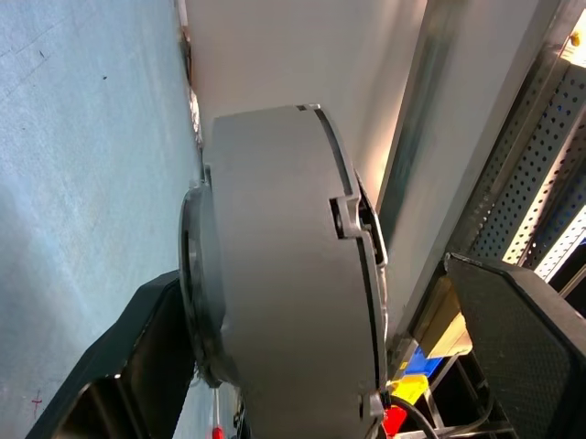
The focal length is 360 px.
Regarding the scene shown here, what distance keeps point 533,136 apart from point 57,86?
2.542 feet

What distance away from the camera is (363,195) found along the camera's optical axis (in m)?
0.08

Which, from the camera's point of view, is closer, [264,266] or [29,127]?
[264,266]

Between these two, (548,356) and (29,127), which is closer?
(548,356)

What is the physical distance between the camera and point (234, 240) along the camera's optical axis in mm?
71

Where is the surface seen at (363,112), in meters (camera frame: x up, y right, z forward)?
(0.246, 0.159, 0.820)

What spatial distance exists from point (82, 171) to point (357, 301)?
209mm

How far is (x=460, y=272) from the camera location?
0.318 ft

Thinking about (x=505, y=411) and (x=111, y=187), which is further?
(x=111, y=187)

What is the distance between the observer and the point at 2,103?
5.61 inches

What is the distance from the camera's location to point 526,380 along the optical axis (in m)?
0.07

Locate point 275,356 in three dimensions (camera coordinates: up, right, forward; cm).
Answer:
(-2.6, -0.4, 6.9)

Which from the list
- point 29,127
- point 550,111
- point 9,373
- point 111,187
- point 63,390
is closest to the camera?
point 63,390

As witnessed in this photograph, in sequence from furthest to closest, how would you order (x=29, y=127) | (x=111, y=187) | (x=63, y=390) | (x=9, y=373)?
(x=111, y=187)
(x=29, y=127)
(x=9, y=373)
(x=63, y=390)

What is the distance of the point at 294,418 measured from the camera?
7.6 centimetres

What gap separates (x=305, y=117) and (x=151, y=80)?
1.230 feet

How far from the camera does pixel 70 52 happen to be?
0.21 metres

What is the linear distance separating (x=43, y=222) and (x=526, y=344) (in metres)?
0.20

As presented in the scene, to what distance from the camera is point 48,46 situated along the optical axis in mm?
182

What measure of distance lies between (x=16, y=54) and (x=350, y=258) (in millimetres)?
174

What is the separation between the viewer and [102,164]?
25.0cm

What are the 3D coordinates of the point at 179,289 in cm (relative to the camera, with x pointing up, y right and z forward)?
(-1.6, -2.6, 8.2)
